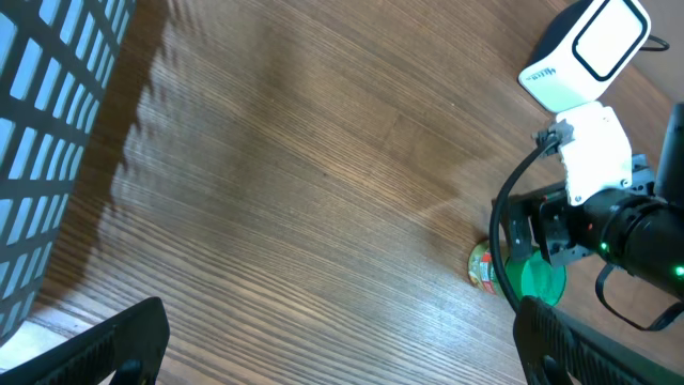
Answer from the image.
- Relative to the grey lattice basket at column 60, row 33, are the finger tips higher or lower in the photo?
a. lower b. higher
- a. lower
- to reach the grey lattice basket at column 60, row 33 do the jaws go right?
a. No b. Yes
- a. No
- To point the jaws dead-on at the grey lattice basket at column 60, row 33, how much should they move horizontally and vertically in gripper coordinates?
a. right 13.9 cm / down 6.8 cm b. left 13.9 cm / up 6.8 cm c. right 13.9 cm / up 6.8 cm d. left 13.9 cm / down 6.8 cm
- b. left 13.9 cm / up 6.8 cm
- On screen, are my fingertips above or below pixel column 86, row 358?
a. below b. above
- b. above
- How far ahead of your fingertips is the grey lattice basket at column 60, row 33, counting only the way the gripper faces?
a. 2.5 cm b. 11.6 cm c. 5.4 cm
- b. 11.6 cm
